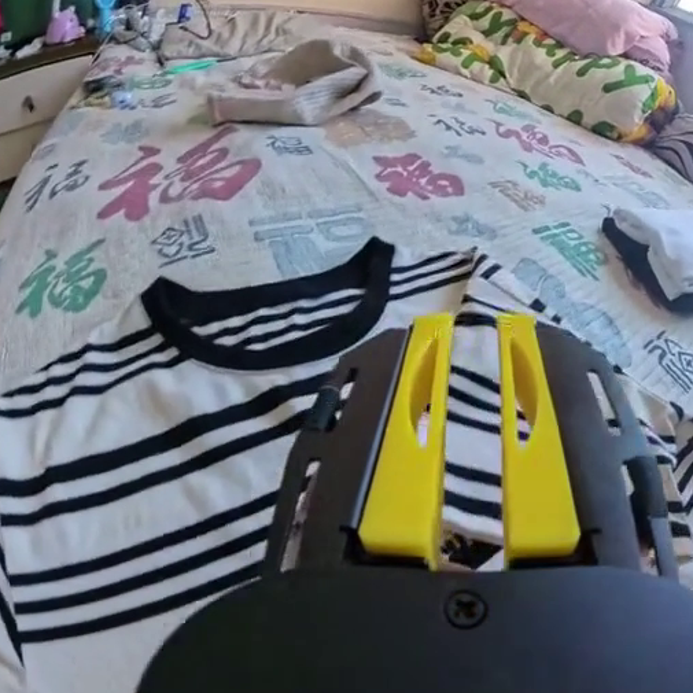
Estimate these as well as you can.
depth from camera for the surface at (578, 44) roughly 90.0 centimeters
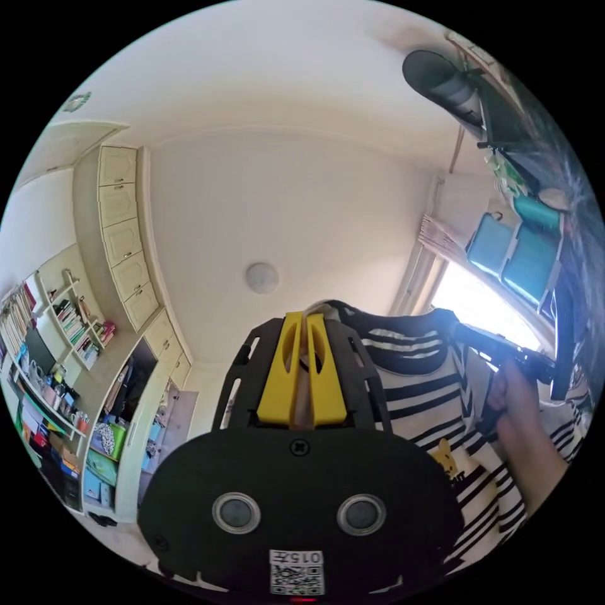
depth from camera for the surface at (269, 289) roughly 209.2 centimeters
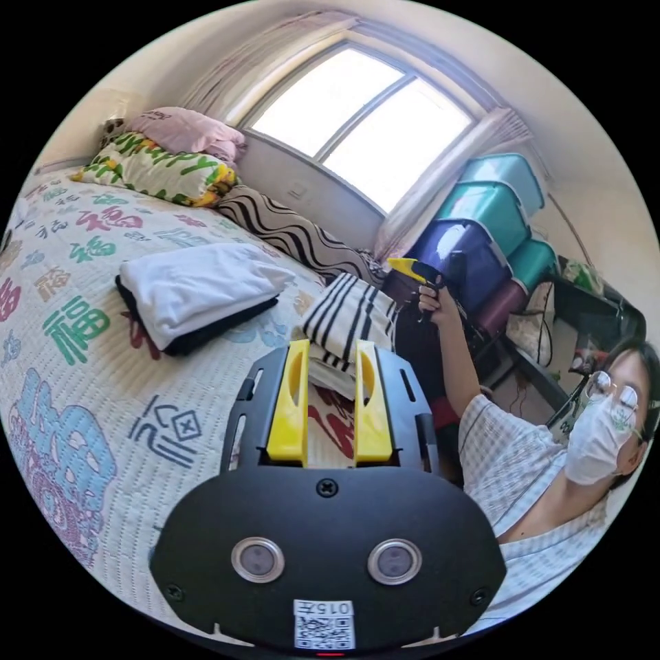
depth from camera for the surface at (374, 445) roughly 6.3 centimeters
